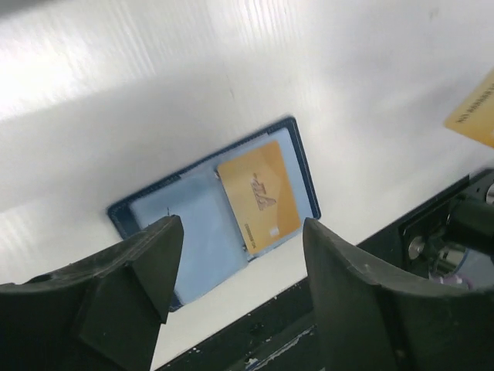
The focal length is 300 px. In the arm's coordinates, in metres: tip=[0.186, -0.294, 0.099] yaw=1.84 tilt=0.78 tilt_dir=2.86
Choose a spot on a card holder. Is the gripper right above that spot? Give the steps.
Card holder: at (193, 193)
Where the gripper would land: (191, 184)
Error right in the image ≈ 0.000 m
Error up in the image ≈ -0.007 m
Image right, in the arm's axes = (cos(yaw), sin(yaw)) = (cos(1.84), sin(1.84)) = (-0.266, 0.964)
Image up, in the arm's axes = (-sin(yaw), cos(yaw)) = (-0.964, -0.266)
Move = error right · image right + error up · image up = 0.000 · (-0.266, 0.964) + (-0.007) · (-0.964, -0.266) = (0.007, 0.002) m
Goal = tip + move = (0.186, -0.294) + (0.007, 0.002) = (0.193, -0.292) m
Distance to move = √(0.007² + 0.002²) = 0.007 m
Lined up (within 0.02 m)? 0.007 < 0.02, so yes
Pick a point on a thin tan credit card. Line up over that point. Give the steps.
Thin tan credit card: at (255, 178)
Where the gripper would land: (191, 184)
Error right in the image ≈ 0.050 m
Error up in the image ≈ 0.001 m
Image right, in the arm's axes = (cos(yaw), sin(yaw)) = (cos(1.84), sin(1.84)) = (-0.266, 0.964)
Image up, in the arm's axes = (-sin(yaw), cos(yaw)) = (-0.964, -0.266)
Move = error right · image right + error up · image up = 0.050 · (-0.266, 0.964) + 0.001 · (-0.964, -0.266) = (-0.014, 0.048) m
Goal = tip + move = (0.186, -0.294) + (-0.014, 0.048) = (0.172, -0.246) m
Distance to move = √((-0.014)² + 0.048²) = 0.050 m
Lined up already (within 0.02 m)? 0.050 ≥ 0.02, so no
